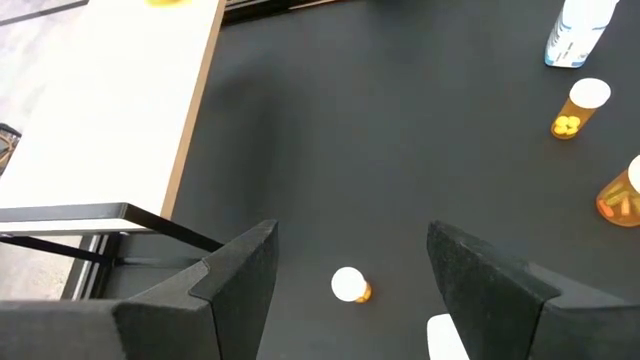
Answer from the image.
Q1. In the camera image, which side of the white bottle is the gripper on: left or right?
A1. left

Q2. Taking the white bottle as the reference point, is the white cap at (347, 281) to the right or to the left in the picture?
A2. left

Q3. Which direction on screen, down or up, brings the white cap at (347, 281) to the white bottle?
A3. up

